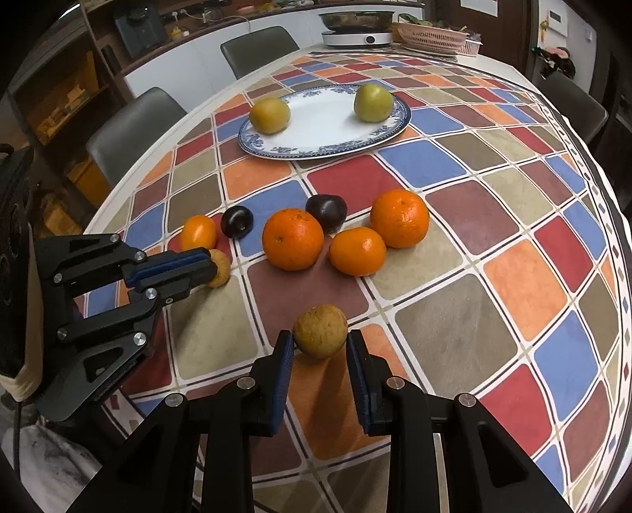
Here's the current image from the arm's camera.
farther object (pixel 112,228 | pixel 394,293) = Pixel 112,228
additional distance pixel 119,216 beyond pixel 296,336 = 15.2 centimetres
pixel 155,314 camera distance = 10.9 centimetres
pixel 412,98 camera depth = 28.4 centimetres
pixel 293,382 depth value = 13.5 centimetres
